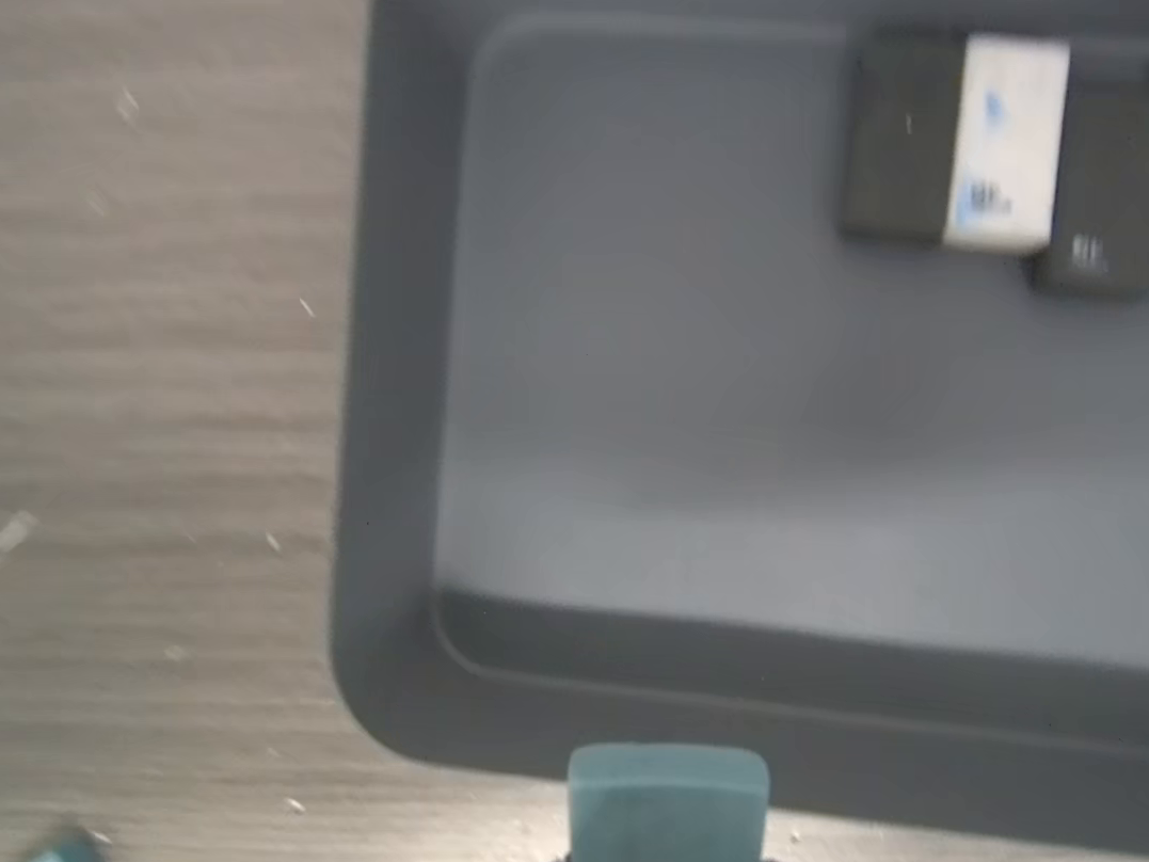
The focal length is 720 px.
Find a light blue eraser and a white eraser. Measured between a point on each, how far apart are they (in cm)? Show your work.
Light blue eraser: pixel (663, 805), depth ≈ 8.4 cm
White eraser: pixel (1019, 72), depth ≈ 17.1 cm
Offset in the image plane ≈ 15.3 cm
Depth offset = 17.1 - 8.4 = 8.7 cm
Straight-line distance = sqrt(offset in the image plane^2 + depth offset^2) = sqrt(15.3^2 + 8.7^2) = 17.6 cm
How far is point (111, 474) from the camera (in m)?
0.21
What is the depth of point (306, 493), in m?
0.20
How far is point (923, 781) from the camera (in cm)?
16.4
